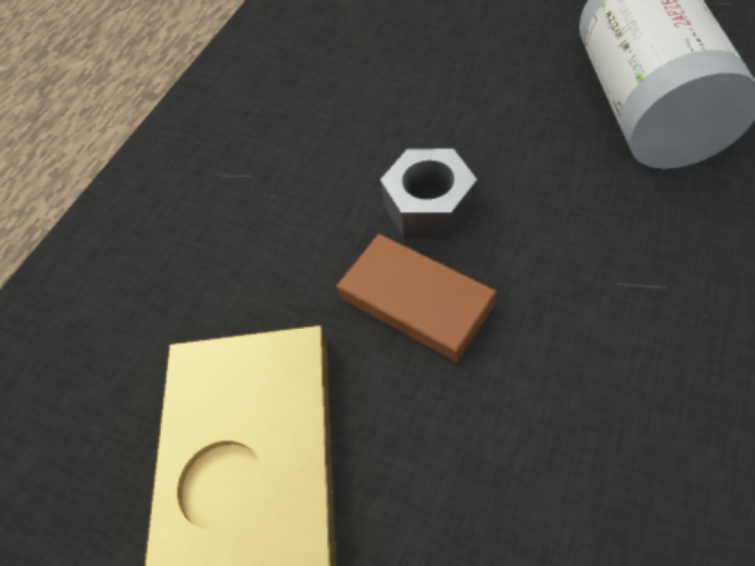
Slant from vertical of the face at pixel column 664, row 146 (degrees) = 0 deg
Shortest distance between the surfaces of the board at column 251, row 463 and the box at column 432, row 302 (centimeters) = 2.0 centimetres
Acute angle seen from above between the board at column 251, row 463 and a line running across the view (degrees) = 85 deg
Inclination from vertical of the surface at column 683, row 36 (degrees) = 83 deg
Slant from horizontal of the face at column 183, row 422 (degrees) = 0 deg
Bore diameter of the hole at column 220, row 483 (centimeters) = 3.2 centimetres
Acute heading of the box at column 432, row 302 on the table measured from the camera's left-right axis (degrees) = 35 deg
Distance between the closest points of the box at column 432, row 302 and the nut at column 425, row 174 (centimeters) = 0.9 centimetres
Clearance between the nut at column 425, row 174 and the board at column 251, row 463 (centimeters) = 6.3 centimetres
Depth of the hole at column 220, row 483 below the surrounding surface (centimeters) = 0.5 centimetres
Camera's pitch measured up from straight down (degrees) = 33 deg
